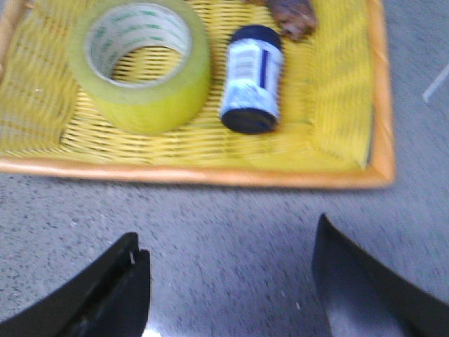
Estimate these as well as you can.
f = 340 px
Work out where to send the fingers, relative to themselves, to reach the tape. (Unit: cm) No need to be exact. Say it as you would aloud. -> Left by eight centimetres, then up by four centimetres, then forward by twenty-four centimetres.
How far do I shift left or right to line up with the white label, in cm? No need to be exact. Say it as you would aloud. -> Right by two centimetres.
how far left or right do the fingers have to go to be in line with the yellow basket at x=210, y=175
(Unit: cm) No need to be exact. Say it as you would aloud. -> Left by one centimetre.
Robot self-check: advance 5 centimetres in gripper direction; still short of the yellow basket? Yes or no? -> Yes.
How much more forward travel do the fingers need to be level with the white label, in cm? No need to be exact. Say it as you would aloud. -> Seventeen centimetres.
